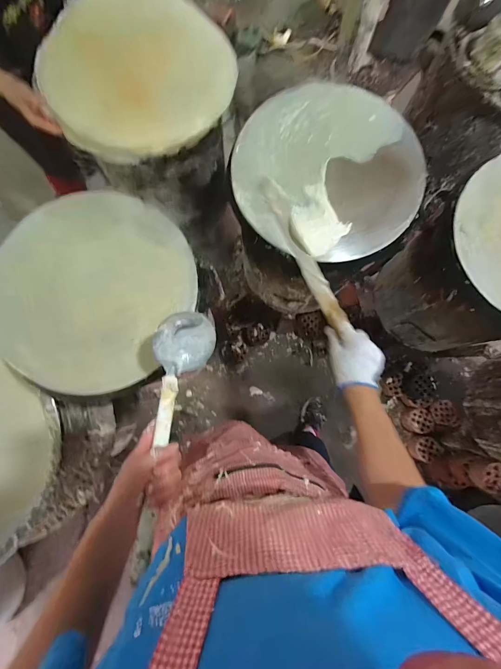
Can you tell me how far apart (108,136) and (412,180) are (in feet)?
2.12

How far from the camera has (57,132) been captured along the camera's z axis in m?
0.67

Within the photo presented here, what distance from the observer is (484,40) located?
0.67m

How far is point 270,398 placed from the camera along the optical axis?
135.0 centimetres

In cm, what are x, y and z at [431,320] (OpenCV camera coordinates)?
(48.7, -3.8, 86.0)

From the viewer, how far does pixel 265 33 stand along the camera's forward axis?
5.027ft

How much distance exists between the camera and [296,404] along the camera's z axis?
133.9 centimetres

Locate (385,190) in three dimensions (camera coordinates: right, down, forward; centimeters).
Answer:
(27.4, -29.2, 65.2)

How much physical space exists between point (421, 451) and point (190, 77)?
1421mm

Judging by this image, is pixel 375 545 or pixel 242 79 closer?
pixel 375 545

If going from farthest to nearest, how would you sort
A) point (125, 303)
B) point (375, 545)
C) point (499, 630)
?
point (125, 303), point (375, 545), point (499, 630)

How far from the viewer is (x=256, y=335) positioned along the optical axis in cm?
132.7

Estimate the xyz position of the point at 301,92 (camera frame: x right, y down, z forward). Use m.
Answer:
(0.106, -0.505, 0.668)

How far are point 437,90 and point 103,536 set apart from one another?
3.703 feet

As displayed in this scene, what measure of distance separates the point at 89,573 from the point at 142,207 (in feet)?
1.94

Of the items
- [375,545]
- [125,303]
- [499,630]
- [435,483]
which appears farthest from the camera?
[435,483]

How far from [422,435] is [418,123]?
107.5cm

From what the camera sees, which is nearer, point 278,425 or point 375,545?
point 375,545

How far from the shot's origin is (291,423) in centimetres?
132.9

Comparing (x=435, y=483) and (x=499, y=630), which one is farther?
(x=435, y=483)

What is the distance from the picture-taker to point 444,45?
746 mm

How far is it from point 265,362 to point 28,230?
38.52 inches

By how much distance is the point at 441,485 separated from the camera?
1.23 m
